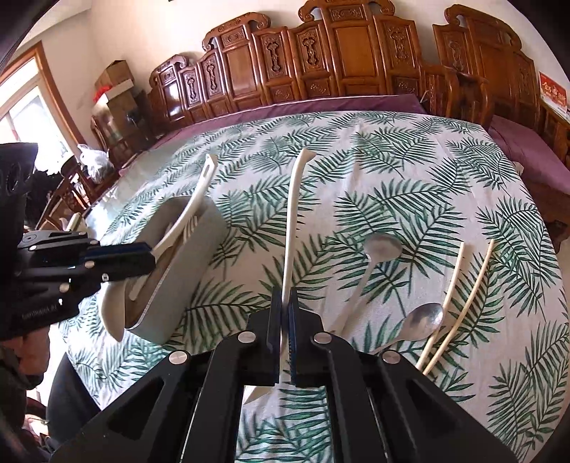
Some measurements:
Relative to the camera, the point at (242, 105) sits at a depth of 122.4 centimeters.
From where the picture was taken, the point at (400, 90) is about 81.0 centimeters away.
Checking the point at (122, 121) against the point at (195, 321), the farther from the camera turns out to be the point at (122, 121).
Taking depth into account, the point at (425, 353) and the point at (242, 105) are 151.1 centimeters apart.
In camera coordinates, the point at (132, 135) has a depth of 141.8 centimeters.
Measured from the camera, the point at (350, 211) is 27.4 centimeters away.
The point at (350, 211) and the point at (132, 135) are 201.4 centimeters apart.
